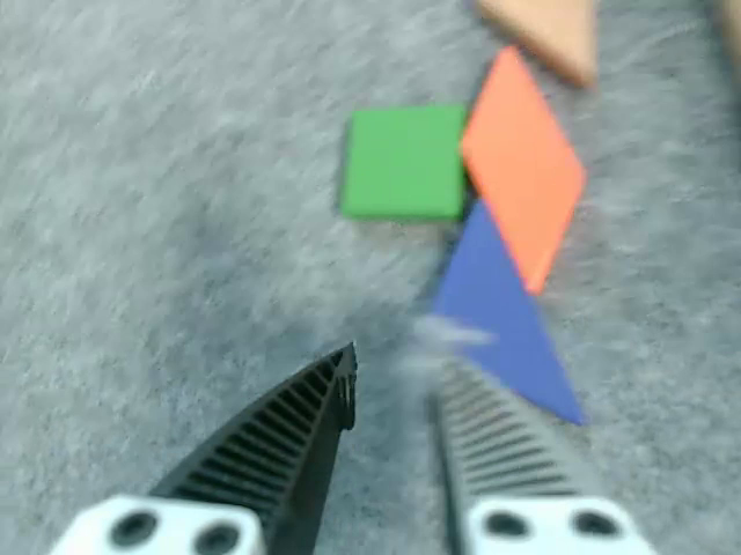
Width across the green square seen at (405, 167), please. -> 35 mm
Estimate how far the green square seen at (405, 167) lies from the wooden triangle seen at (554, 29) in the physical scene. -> 56 mm
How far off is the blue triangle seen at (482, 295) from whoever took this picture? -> 140 mm
